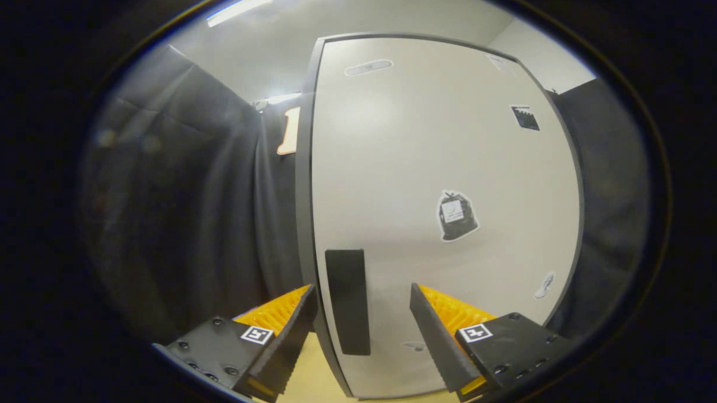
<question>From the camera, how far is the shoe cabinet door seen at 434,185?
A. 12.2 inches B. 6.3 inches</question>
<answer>B</answer>
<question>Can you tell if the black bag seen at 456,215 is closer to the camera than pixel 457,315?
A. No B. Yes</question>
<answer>A</answer>
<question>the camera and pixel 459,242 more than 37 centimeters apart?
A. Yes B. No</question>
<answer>B</answer>
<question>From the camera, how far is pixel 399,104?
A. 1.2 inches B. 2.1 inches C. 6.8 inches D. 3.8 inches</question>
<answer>C</answer>
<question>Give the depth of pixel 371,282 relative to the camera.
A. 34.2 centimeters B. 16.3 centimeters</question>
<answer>B</answer>
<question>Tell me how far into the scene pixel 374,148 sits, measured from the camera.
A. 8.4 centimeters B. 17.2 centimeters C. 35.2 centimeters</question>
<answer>B</answer>
